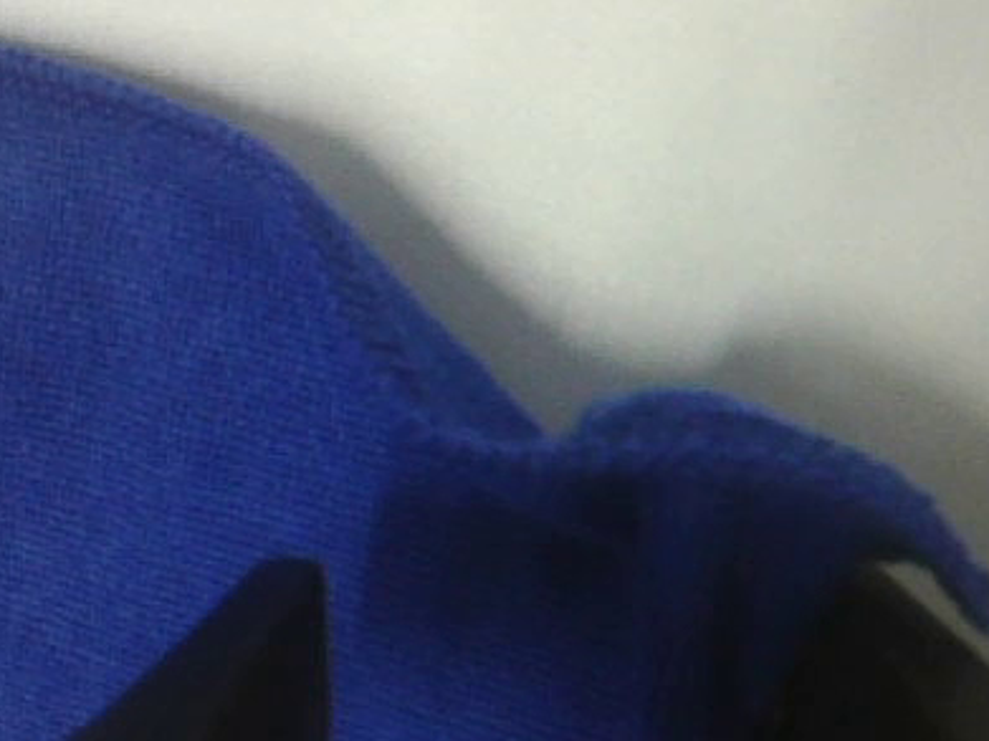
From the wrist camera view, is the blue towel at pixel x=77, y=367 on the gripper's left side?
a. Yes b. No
a. Yes

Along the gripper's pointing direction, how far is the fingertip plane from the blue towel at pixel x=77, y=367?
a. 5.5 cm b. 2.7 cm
b. 2.7 cm

